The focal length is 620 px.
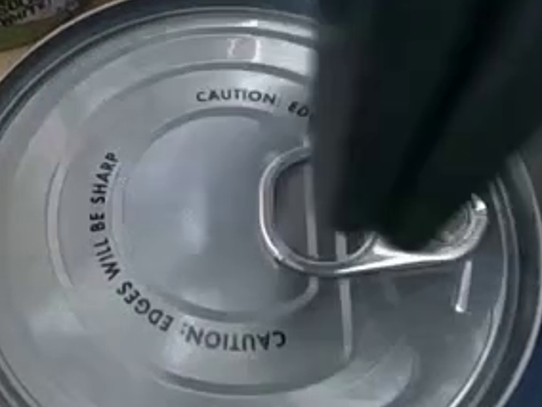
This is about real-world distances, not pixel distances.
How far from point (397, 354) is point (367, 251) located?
1.4 cm

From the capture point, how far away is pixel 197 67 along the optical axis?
0.100 metres

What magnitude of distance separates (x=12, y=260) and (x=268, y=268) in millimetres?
36

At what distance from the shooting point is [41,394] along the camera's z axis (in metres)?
0.079

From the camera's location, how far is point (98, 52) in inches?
3.89

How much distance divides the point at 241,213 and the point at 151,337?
0.071ft

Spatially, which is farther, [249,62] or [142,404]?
[249,62]

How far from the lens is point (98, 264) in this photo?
8.5 centimetres

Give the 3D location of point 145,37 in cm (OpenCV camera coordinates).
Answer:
(-2.1, -2.8, 10.2)

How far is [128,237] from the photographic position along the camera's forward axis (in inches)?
3.43

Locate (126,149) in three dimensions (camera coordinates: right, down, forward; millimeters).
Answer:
(-22, -8, 92)

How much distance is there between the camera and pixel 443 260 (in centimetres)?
9.2

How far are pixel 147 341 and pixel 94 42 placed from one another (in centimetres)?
5.0

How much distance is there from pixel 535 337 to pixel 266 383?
3.5 centimetres

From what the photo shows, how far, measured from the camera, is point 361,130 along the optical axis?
6.3 centimetres

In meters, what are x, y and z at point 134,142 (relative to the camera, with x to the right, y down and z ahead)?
(-0.021, -0.009, 0.093)

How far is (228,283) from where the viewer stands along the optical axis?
0.284 ft

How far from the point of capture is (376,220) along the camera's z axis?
6.4cm
